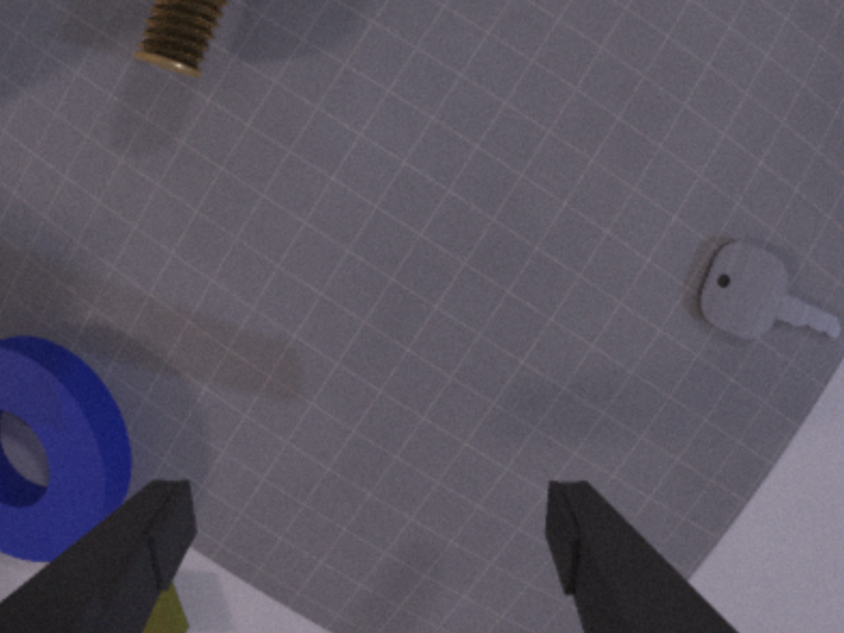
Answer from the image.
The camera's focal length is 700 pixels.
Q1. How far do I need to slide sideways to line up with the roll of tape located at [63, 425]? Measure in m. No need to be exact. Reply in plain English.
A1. The left-right offset of the roll of tape located at [63, 425] with respect to the end effector is 0.09 m to the left.

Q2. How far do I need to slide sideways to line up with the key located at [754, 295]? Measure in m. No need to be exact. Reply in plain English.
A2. The left-right offset of the key located at [754, 295] with respect to the end effector is 0.11 m to the right.

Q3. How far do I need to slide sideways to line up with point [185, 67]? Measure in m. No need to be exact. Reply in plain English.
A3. The left-right offset of point [185, 67] with respect to the end effector is 0.05 m to the left.

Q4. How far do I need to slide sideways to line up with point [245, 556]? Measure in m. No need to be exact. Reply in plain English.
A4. The left-right offset of point [245, 556] with respect to the end effector is 0.04 m to the left.

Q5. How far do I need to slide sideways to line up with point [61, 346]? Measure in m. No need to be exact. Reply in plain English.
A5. The left-right offset of point [61, 346] with respect to the end effector is 0.10 m to the left.

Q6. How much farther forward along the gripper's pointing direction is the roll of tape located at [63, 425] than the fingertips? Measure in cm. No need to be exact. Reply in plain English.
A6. For the fingertips to be even with the roll of tape located at [63, 425], the arm must advance 3 cm.

